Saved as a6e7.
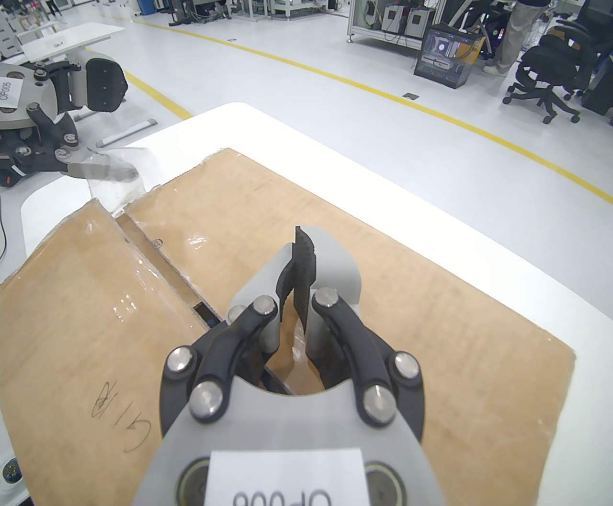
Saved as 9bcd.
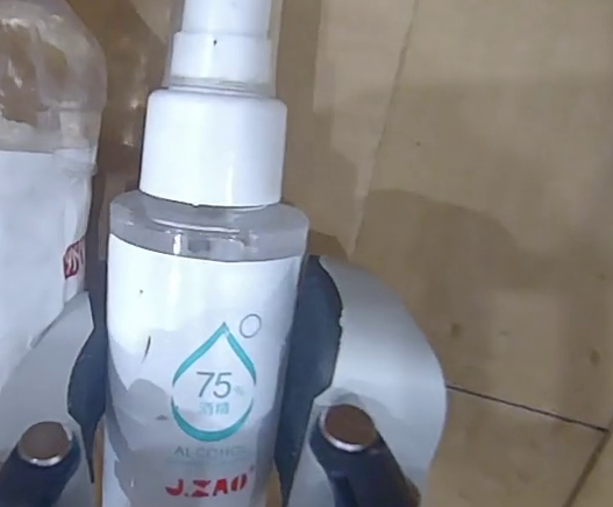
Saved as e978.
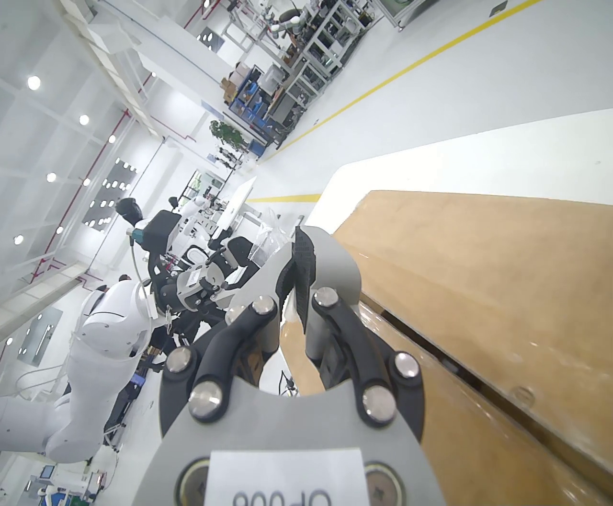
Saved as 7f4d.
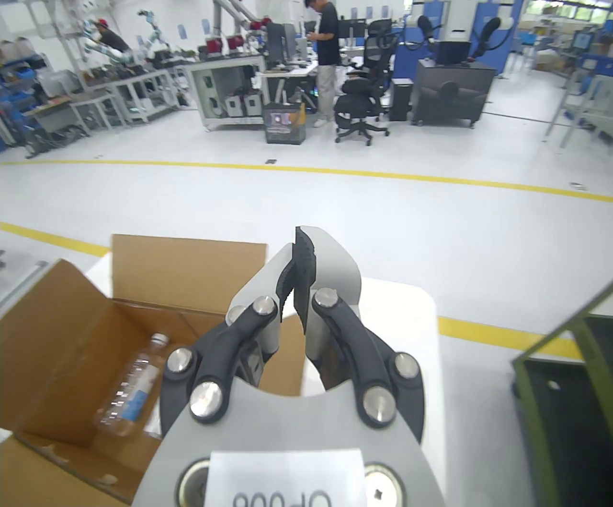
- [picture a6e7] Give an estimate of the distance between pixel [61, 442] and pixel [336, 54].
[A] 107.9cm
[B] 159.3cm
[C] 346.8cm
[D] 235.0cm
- C
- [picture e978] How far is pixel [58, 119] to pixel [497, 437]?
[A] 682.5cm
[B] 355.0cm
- A
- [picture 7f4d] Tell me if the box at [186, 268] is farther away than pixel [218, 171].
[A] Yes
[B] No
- B
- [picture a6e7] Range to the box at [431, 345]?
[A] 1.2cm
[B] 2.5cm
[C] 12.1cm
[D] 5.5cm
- C
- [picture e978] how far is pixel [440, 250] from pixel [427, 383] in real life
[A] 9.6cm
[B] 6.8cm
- A
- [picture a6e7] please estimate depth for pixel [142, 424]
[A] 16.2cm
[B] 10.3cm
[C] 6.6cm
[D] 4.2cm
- B
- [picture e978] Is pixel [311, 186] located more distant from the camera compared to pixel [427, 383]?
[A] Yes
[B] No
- A
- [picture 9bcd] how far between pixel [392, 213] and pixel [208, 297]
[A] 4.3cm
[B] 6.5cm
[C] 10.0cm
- A
